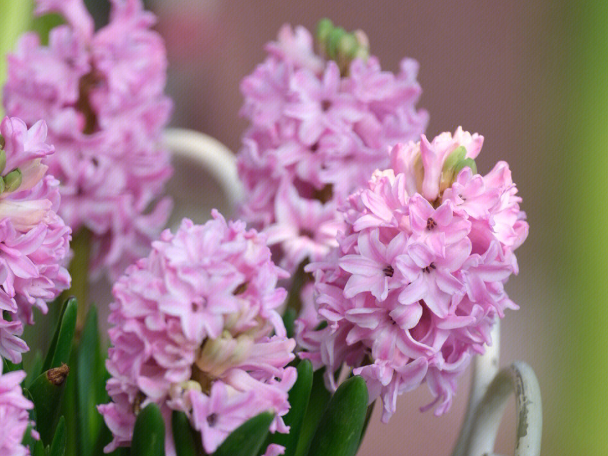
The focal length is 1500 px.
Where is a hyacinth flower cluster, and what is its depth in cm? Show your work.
Pixel: (318, 136)
Edges: (276, 255), (354, 34)
Size in the image = sqrt((354 - 276)^2 + (255 - 34)^2) = 234 px
Real size: about 11.7 cm
Distance from the camera = focal length * real size / size in the image = 1500 * 11.7 / 234 = 75.0 cm
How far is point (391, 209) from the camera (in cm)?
62.9
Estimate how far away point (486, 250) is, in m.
0.621
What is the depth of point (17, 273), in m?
0.606
